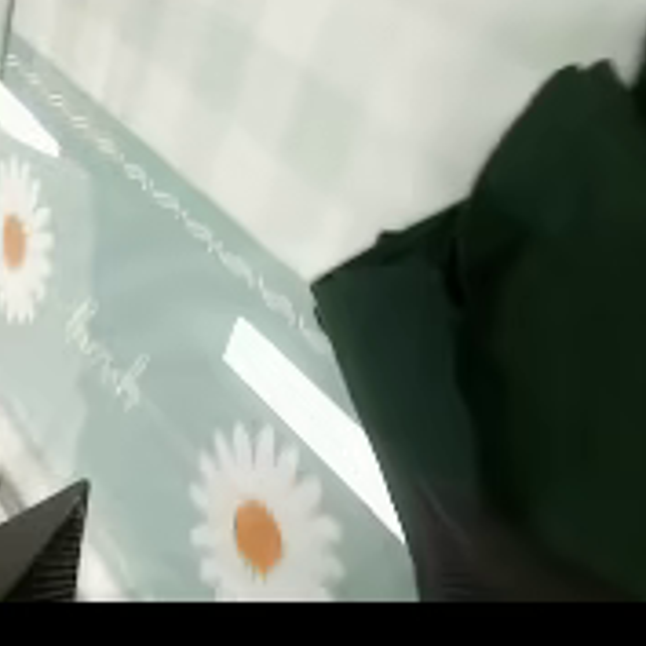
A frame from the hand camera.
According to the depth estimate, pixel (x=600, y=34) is 264 mm from the camera.
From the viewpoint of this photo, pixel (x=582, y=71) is 262 mm away.
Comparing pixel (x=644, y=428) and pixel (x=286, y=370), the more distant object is pixel (x=286, y=370).
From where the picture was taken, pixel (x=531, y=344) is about 278 mm away.
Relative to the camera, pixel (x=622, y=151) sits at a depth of 253 mm.
